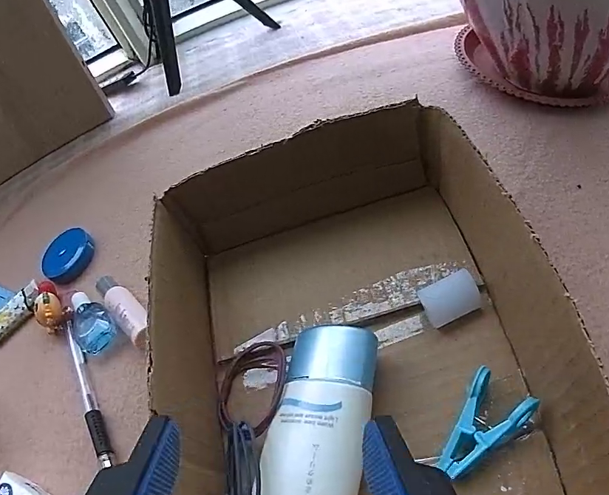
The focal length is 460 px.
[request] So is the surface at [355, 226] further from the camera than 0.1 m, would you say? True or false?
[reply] True
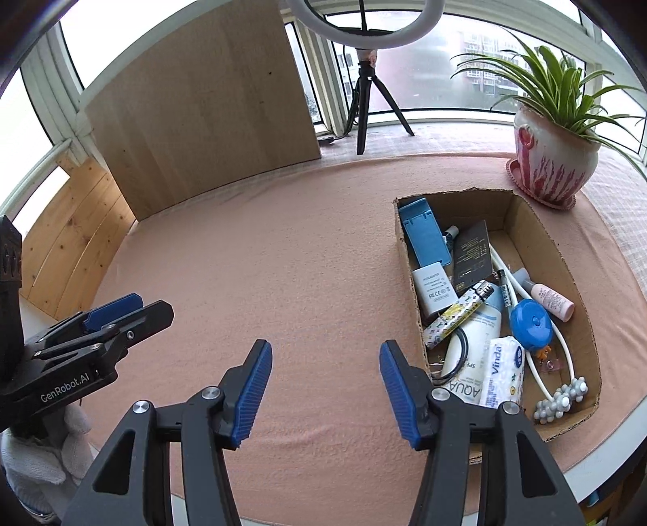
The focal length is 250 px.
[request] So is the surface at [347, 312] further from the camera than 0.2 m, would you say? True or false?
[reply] True
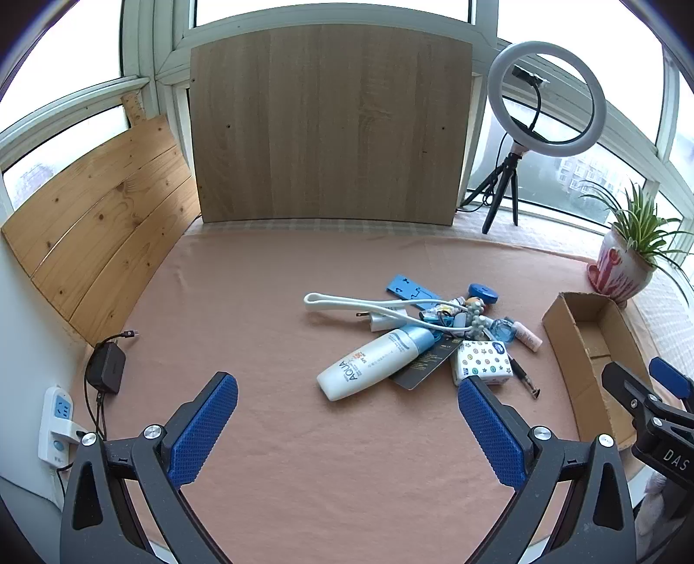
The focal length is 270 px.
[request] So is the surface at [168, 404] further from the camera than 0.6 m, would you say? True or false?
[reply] False
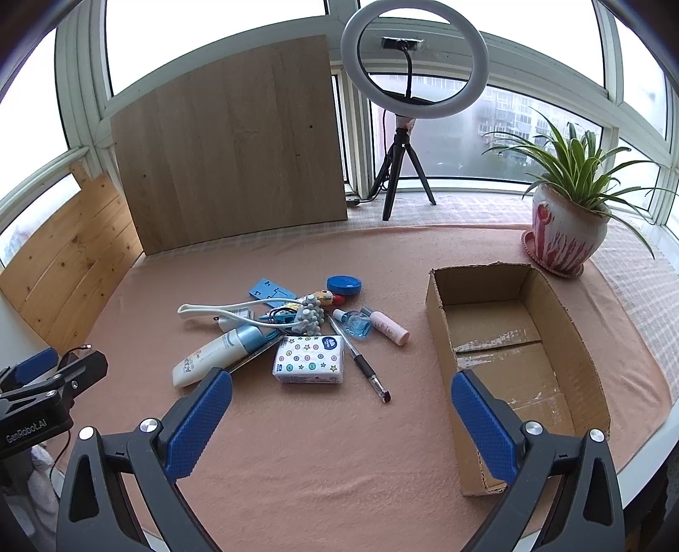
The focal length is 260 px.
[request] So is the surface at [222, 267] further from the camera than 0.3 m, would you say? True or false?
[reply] True
